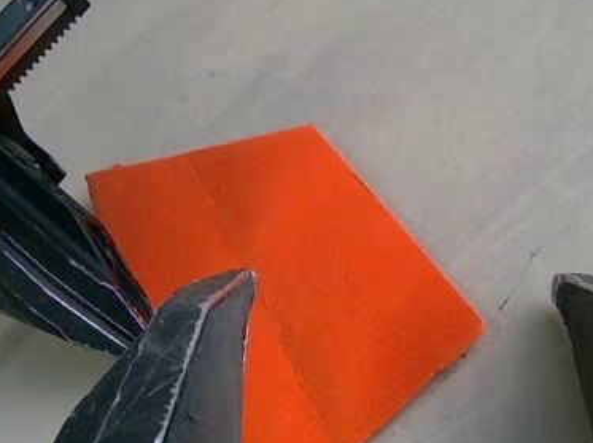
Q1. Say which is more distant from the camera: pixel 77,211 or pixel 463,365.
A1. Pixel 77,211 is more distant.

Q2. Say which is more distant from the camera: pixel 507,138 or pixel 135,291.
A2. Pixel 135,291 is more distant.

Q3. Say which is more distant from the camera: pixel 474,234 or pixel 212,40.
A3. Pixel 212,40 is more distant.

